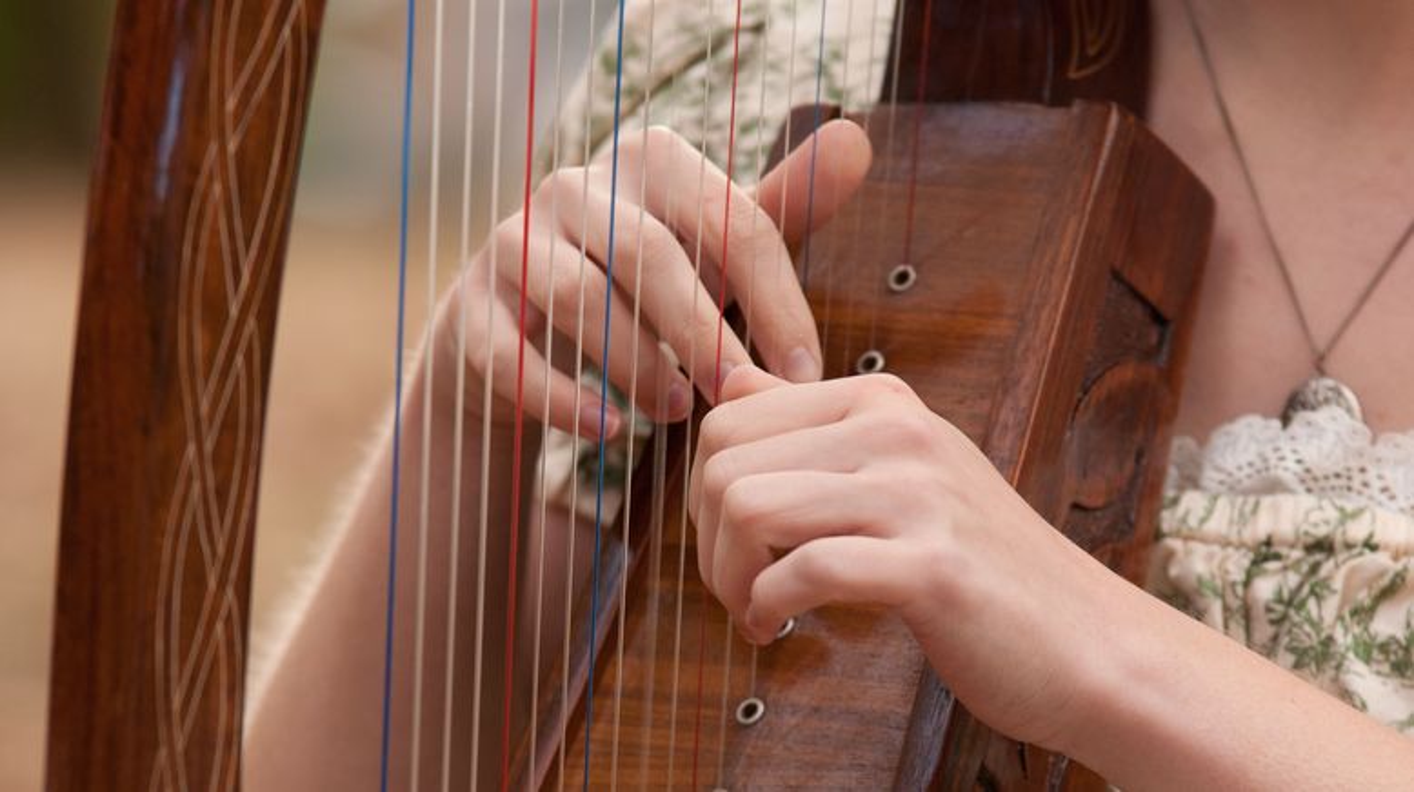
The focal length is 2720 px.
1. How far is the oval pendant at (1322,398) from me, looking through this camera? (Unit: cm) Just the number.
76.6
